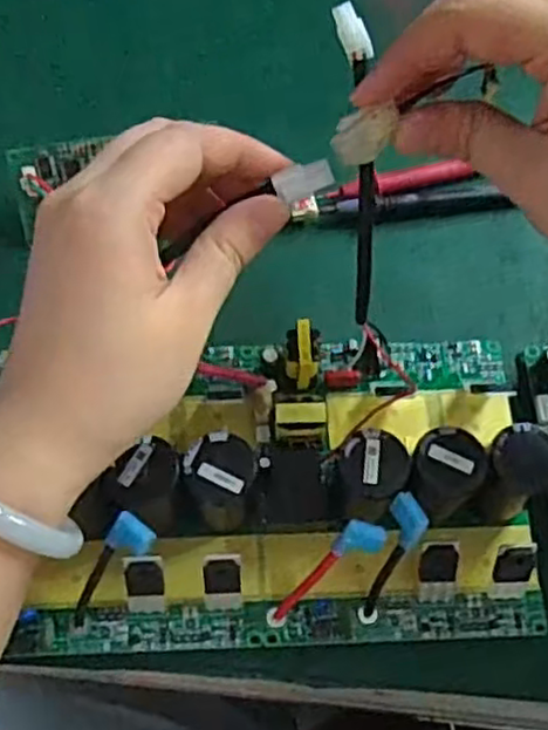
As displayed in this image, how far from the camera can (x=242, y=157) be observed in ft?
0.91

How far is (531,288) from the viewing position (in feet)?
1.36

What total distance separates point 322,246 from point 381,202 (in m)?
0.04

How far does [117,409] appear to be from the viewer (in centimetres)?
25.4

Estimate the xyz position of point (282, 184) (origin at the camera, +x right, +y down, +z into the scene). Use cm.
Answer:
(0.3, -6.3, 28.0)

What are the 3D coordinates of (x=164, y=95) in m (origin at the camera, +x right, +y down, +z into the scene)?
(-0.064, -0.159, 0.472)

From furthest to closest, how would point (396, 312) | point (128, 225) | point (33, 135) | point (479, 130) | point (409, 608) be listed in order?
1. point (33, 135)
2. point (396, 312)
3. point (409, 608)
4. point (479, 130)
5. point (128, 225)

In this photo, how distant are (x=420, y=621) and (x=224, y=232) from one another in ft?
0.61

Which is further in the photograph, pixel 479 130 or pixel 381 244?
pixel 381 244

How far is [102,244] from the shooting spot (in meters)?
0.24

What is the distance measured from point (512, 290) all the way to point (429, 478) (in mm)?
141

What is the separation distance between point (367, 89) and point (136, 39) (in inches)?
10.49

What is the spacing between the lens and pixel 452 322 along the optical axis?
1.327ft

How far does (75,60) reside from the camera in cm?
47.8

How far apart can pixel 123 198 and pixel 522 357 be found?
0.23 meters

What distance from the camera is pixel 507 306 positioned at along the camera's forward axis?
40.9 centimetres

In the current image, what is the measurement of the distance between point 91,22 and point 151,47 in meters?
0.04

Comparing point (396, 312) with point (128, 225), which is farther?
point (396, 312)

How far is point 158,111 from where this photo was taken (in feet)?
1.53

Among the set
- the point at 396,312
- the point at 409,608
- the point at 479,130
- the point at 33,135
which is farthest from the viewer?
the point at 33,135

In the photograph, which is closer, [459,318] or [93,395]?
[93,395]

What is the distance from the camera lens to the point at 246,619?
1.124 ft

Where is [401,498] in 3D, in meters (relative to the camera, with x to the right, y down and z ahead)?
(0.049, 0.052, 0.309)
